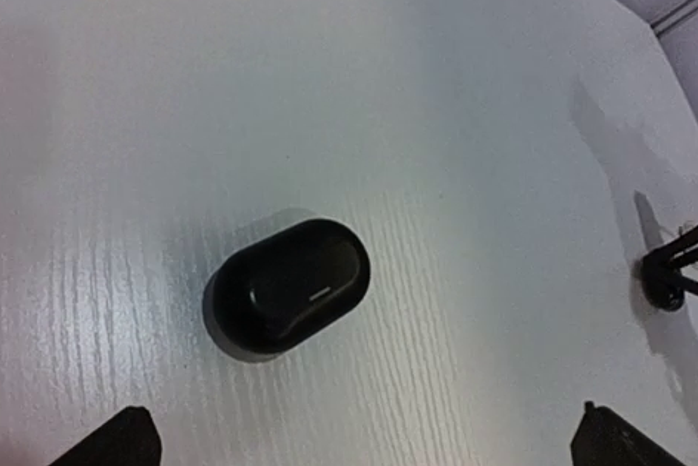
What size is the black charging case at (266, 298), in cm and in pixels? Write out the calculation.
Physical size: about 6.8 cm
Edges: (207, 328), (364, 249)
Size in the image = sqrt((364 - 207)^2 + (328 - 249)^2) = 176 px
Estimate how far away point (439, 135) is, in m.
0.287
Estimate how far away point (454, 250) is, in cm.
25.7
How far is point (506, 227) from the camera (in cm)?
28.9
